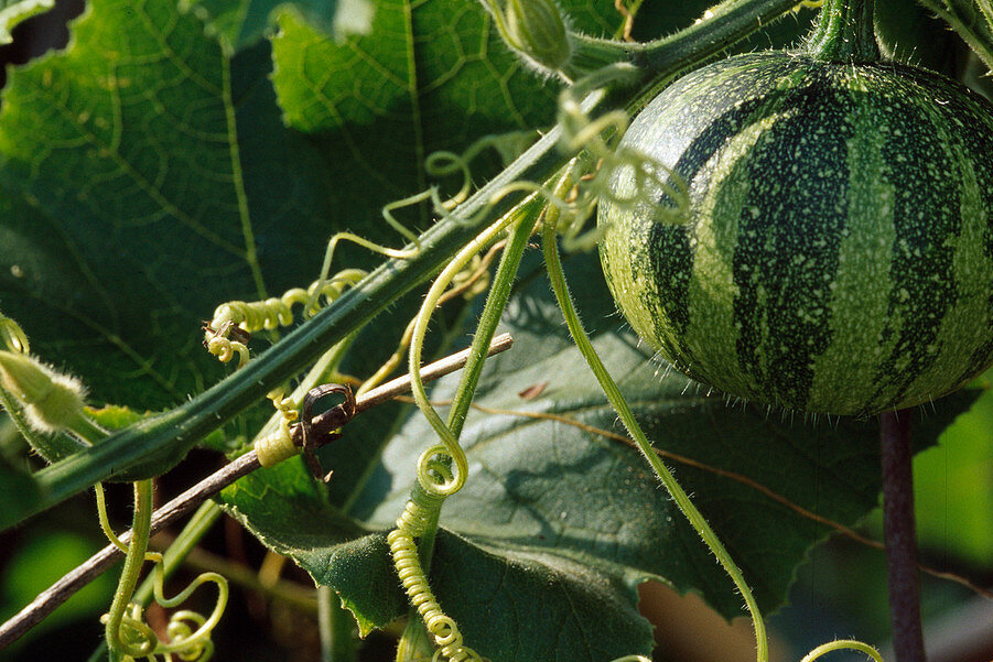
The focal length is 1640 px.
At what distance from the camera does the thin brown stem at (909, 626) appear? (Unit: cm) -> 33.7 centimeters, roughly.
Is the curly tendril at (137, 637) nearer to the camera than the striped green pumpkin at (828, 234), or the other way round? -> the striped green pumpkin
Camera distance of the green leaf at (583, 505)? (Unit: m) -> Roughly 0.357 meters.
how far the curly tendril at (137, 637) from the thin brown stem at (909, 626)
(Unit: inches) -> 6.2 inches or so.
